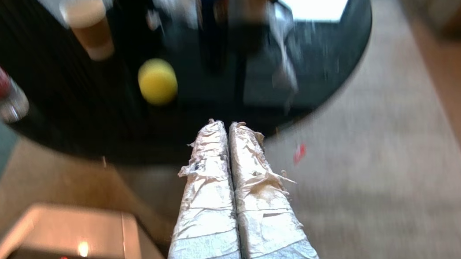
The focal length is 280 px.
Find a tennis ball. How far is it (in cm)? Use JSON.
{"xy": [157, 82], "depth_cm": 48.6}
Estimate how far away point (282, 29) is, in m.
0.60
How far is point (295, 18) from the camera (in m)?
0.62
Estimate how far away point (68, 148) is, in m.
0.49
